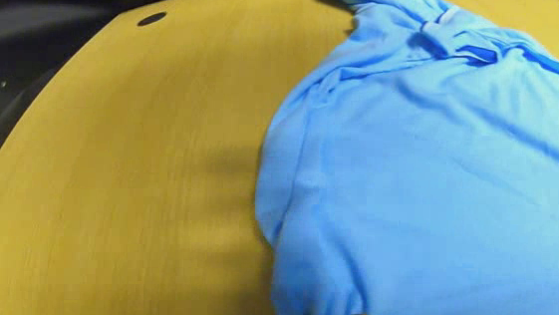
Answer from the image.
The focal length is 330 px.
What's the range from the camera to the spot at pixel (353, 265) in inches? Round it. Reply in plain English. I'd say 6 inches.
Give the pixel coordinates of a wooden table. (116, 190)
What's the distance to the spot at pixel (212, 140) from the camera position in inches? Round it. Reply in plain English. Maybe 9 inches.
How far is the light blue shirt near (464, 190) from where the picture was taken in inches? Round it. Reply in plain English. 6 inches from the camera.
